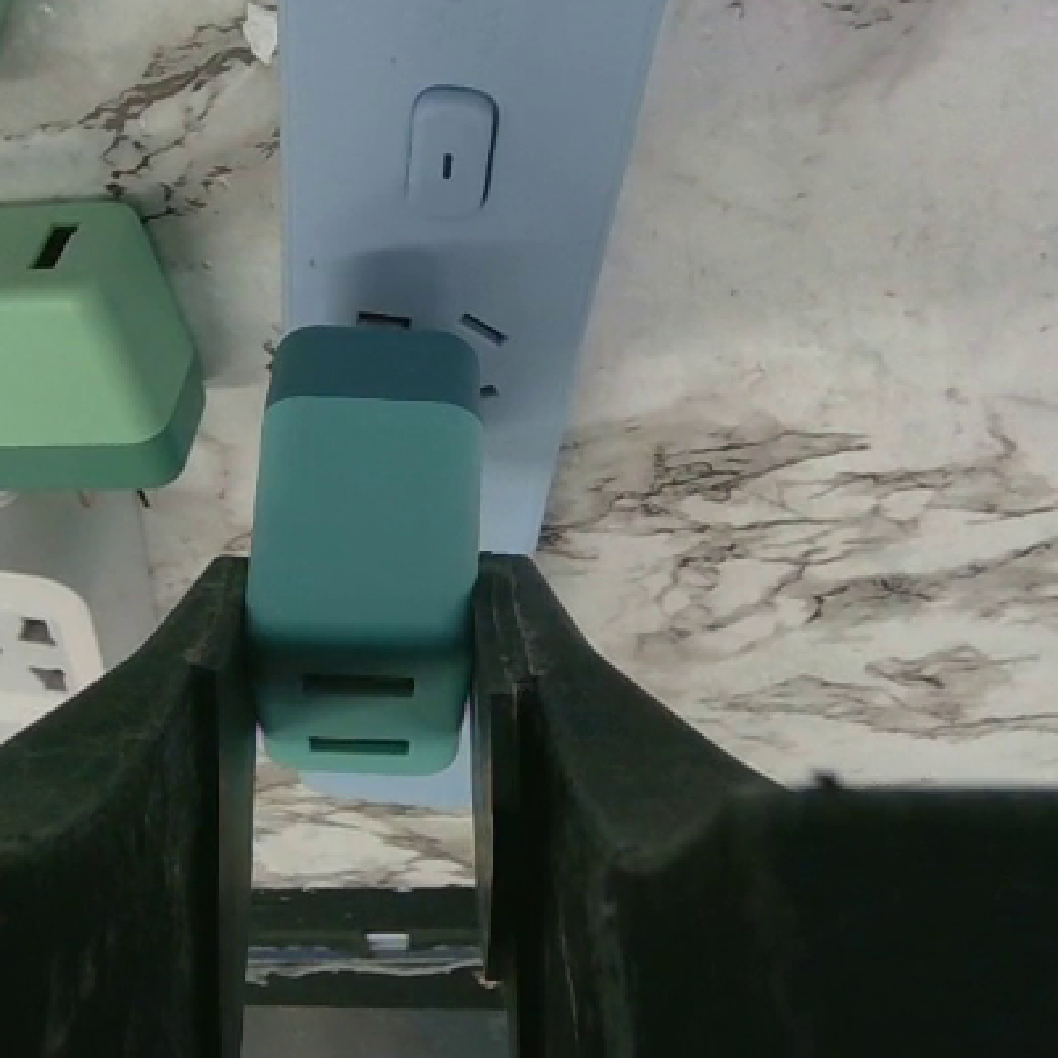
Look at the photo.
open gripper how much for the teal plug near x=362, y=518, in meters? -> About 0.025m.
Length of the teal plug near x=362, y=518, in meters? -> around 0.054m
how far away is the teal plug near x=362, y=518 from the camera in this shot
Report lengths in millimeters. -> It's about 131mm away.
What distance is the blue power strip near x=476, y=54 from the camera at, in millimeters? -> It's roughly 133mm from the lens.
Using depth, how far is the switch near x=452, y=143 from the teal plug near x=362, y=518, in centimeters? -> Just about 4.8cm.
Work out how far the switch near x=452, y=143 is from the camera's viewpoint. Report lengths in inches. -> Close to 5.6in.
